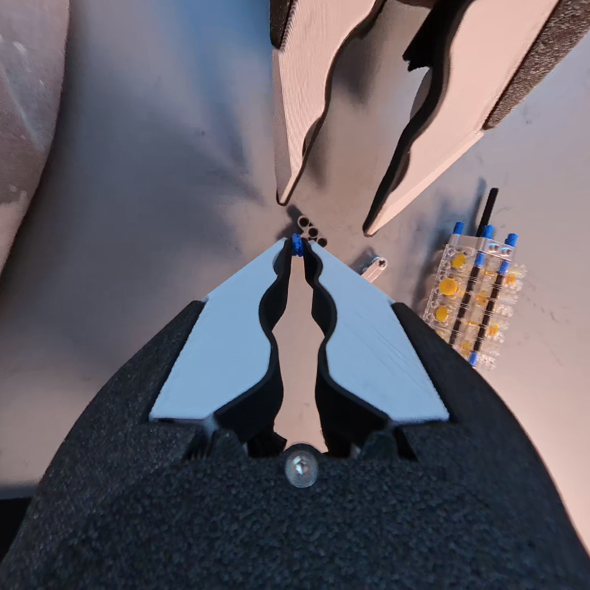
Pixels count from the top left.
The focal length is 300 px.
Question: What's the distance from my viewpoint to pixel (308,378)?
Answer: 0.195 meters

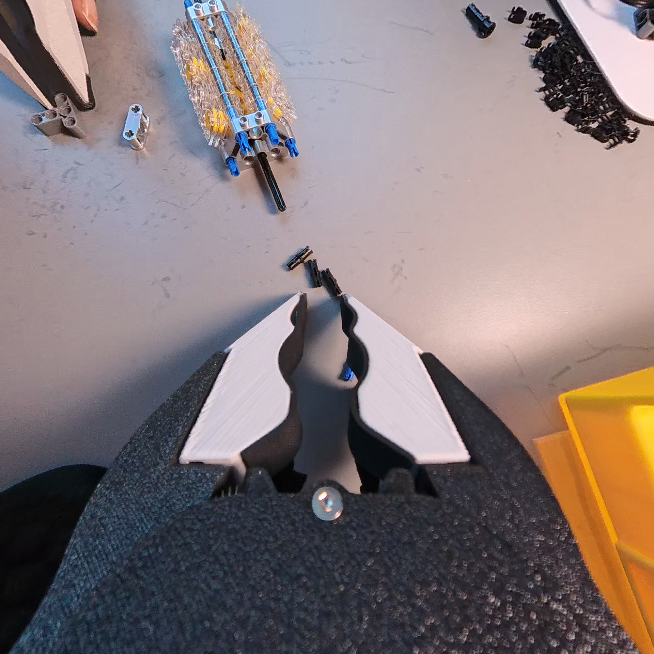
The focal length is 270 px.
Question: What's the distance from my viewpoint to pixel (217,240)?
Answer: 0.158 meters

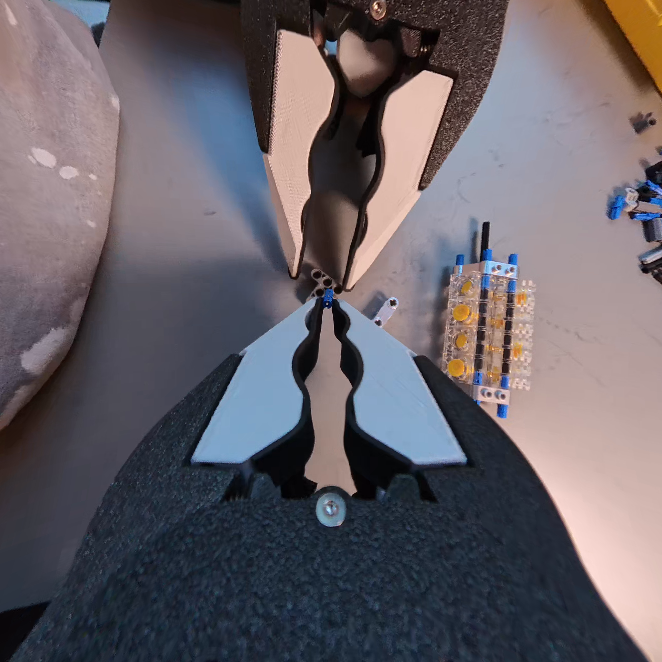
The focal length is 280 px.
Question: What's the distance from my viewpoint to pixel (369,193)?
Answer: 0.133 meters

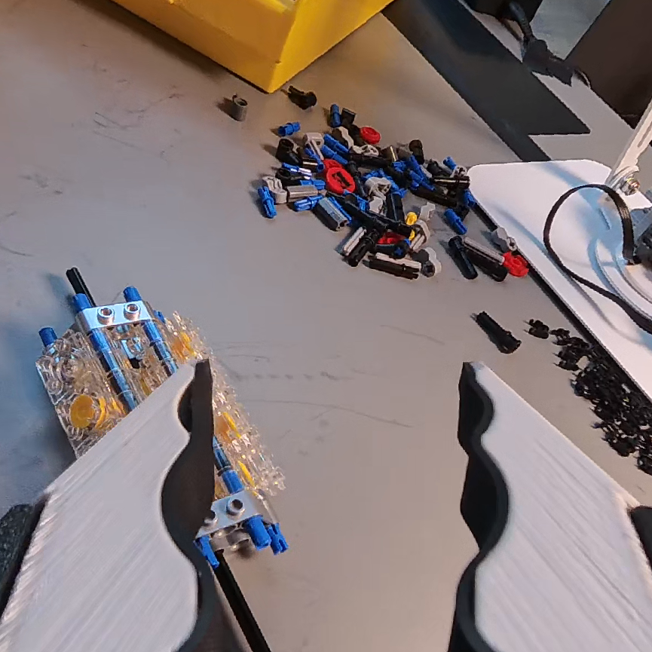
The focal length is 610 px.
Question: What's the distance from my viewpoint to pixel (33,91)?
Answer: 0.296 meters

